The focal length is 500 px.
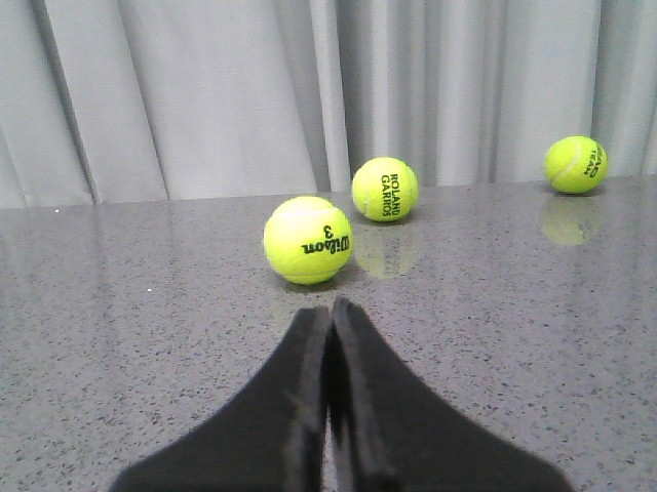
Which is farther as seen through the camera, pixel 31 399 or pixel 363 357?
pixel 31 399

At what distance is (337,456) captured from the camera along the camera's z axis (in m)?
0.099

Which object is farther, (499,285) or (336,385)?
(499,285)

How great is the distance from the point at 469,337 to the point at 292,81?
16.76 inches

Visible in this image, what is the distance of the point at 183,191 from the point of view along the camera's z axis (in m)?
0.673

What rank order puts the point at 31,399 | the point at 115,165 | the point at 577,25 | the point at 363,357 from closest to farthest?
the point at 363,357
the point at 31,399
the point at 577,25
the point at 115,165

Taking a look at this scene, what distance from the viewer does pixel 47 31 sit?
23.80 inches

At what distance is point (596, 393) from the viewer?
256mm

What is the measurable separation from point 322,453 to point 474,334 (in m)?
0.247

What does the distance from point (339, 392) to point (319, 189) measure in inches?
23.19

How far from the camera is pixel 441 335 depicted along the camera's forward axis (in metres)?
0.314

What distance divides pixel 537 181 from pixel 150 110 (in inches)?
19.78

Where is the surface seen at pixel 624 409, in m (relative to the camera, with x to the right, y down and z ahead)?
(0.141, 0.089, 0.243)

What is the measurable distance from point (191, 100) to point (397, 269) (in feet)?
1.214

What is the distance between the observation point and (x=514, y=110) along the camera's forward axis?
652mm

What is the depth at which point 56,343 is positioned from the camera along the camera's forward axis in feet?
1.100

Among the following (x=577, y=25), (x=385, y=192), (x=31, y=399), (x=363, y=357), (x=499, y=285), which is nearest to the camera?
(x=363, y=357)

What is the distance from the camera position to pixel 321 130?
66.1 centimetres

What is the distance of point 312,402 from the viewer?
0.254ft

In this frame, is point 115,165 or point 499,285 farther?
point 115,165

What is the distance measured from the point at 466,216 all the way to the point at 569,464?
0.342 meters

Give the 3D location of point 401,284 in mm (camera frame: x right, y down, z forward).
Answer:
(56, 47, 387)

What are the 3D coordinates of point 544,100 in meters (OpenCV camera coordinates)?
(0.270, -0.153, 0.635)
